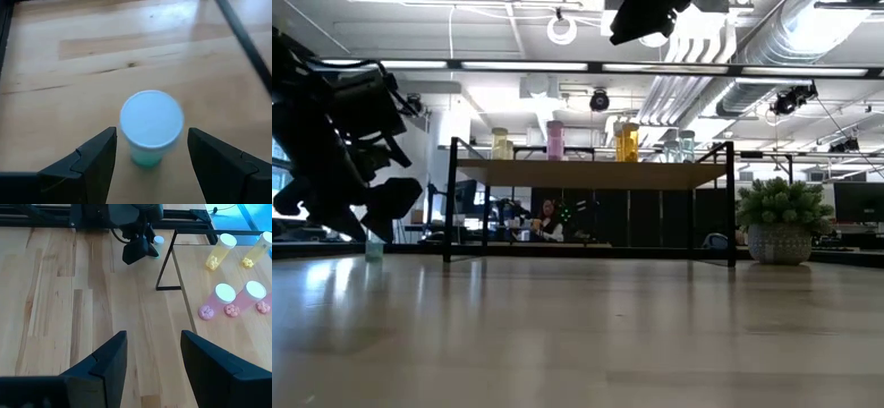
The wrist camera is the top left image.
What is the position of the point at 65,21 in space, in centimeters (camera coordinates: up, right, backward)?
(8.5, -7.5, -19.9)

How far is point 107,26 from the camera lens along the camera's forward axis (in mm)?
192

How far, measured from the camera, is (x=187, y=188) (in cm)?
12.1

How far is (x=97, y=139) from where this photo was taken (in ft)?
0.28

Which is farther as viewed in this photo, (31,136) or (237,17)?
(237,17)

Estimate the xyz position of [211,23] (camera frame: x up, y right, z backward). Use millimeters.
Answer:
(80, 77, -188)

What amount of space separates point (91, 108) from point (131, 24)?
0.10m

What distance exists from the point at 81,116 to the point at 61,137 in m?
0.02

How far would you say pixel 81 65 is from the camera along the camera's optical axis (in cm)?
17.1

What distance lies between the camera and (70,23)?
0.20 m

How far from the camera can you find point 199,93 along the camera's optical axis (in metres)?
0.15

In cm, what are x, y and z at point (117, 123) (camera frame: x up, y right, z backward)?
(-1.7, -1.4, -14.4)

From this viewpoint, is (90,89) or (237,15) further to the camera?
(237,15)

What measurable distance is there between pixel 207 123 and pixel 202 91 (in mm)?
28

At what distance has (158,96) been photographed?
0.08 m

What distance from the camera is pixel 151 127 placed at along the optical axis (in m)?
0.07

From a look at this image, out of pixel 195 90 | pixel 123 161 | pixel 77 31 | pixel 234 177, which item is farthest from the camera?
pixel 77 31

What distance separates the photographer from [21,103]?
15.5 cm

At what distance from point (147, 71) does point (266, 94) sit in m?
0.10

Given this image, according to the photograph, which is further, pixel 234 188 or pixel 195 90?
pixel 195 90

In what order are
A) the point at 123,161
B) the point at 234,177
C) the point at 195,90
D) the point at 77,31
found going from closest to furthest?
the point at 234,177 → the point at 123,161 → the point at 195,90 → the point at 77,31

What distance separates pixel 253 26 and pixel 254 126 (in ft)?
0.35

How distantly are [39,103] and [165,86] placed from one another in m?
0.10
